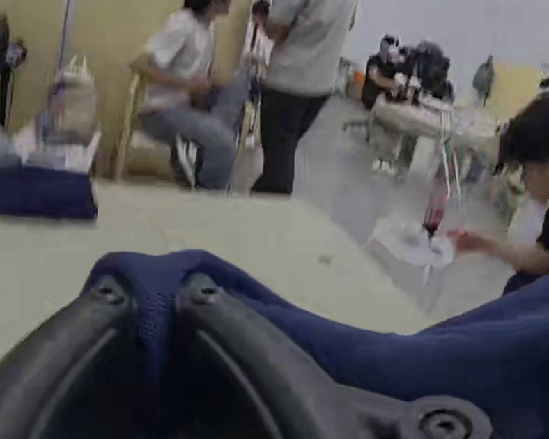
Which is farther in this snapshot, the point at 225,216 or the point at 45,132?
the point at 45,132

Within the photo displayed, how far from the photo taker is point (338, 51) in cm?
169.7

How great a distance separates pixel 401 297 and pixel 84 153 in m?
1.440

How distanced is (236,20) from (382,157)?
110.90 inches

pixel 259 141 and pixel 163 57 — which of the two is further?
pixel 259 141

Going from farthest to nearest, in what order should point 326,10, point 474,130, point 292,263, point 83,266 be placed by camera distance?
point 474,130 > point 326,10 > point 292,263 > point 83,266

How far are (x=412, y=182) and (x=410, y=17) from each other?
18.550ft

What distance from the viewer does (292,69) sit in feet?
5.375

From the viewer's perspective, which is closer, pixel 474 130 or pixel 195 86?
pixel 195 86

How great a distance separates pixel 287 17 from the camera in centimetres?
150.1

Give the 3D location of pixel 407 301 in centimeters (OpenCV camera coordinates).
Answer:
(34.7, 22.3, 101.8)

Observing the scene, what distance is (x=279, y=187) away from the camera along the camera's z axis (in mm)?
1952

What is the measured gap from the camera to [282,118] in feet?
5.822

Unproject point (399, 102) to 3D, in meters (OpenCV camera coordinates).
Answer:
(1.561, -1.297, 4.599)

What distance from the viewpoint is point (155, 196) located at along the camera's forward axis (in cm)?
118.1

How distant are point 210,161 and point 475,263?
1892 mm

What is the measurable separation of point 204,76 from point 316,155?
2.246m

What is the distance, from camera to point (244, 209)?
126.7cm

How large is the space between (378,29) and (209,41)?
6882 mm

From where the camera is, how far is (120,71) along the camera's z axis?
188.0 centimetres

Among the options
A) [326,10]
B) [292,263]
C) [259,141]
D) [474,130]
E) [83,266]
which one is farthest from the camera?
[474,130]

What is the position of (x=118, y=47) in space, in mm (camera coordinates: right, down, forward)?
(-805, -892, 1818)

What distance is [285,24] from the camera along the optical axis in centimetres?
153.0
